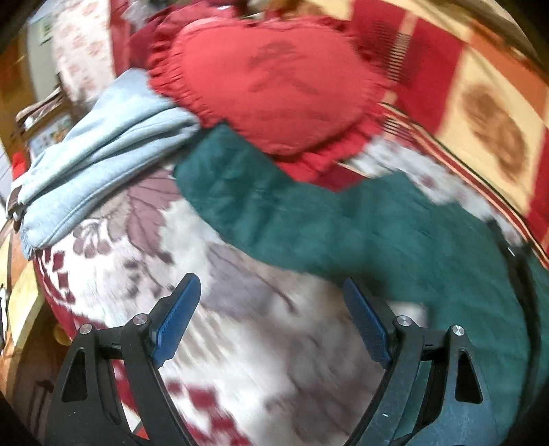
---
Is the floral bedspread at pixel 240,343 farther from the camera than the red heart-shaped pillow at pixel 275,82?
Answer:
Nope
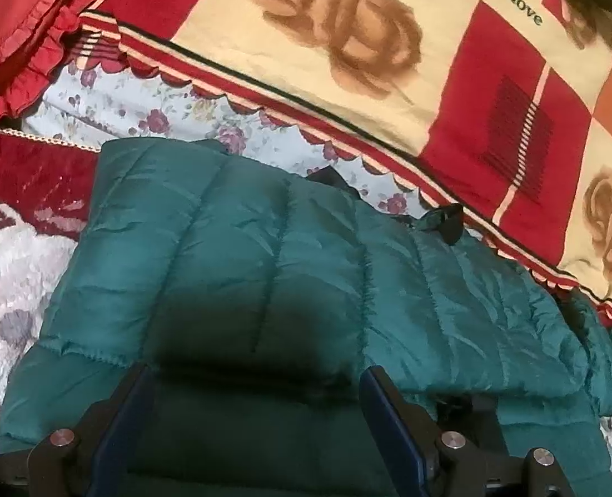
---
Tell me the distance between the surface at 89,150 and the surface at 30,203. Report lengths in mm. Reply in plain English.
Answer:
Estimated: 87 mm.
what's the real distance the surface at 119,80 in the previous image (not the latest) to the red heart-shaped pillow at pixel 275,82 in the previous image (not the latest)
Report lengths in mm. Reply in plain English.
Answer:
Looks like 303 mm.
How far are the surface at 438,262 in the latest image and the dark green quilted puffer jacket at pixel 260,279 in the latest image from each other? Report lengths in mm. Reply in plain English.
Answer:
roughly 138 mm
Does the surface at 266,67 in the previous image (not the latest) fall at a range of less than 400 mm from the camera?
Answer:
Yep
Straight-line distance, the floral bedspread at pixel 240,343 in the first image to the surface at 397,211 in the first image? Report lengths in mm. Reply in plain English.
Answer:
It comes to 214 mm.
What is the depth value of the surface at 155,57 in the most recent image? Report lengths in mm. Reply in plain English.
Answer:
Around 270 mm.
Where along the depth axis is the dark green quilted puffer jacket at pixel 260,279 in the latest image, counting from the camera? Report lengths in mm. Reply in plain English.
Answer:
Roughly 157 mm.
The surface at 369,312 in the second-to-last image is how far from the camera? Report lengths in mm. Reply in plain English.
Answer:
Approximately 80 mm.
